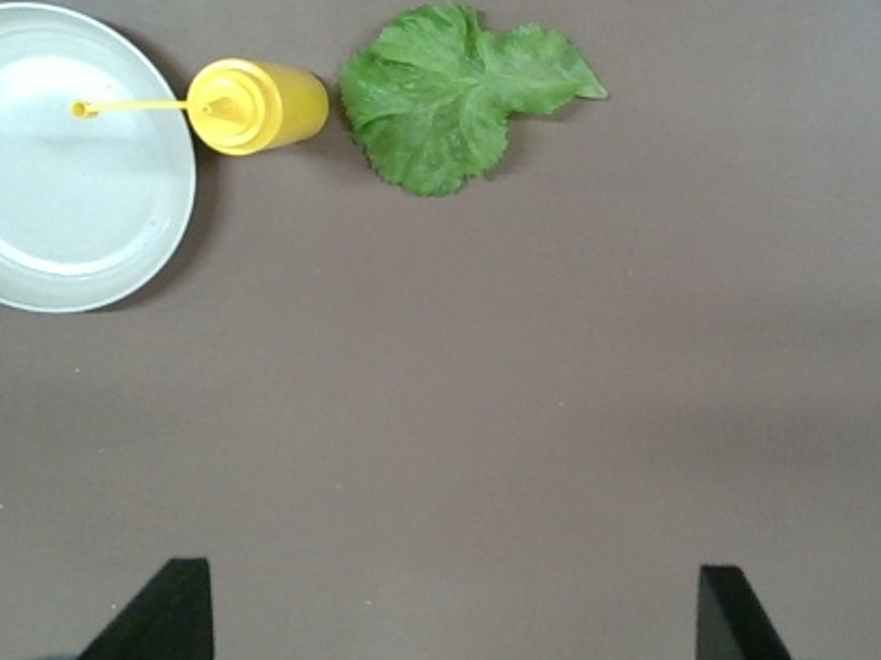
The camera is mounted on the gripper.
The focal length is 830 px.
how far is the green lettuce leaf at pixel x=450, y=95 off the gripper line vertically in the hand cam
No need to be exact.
Up: 5in
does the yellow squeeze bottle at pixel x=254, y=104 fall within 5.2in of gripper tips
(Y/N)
N
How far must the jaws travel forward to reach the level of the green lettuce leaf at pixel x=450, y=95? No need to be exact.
16in
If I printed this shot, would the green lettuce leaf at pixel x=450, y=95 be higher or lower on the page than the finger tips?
Higher
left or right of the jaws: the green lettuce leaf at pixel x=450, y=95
Left
